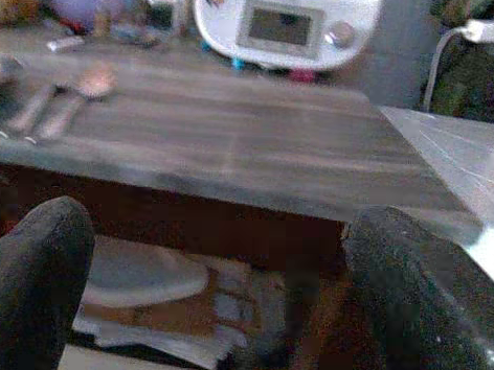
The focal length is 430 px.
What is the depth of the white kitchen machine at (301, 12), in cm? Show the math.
Actual size ≈ 28.7 cm
Edges: (195, 12), (380, 12)
Size in the image = 380 − 195 = 185 px
Depth = focal length × actual size / size in the image = 430 × 28.7 / 185 = 66.7 cm
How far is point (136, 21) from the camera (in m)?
0.832
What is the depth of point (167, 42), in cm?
85.3
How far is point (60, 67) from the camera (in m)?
0.564
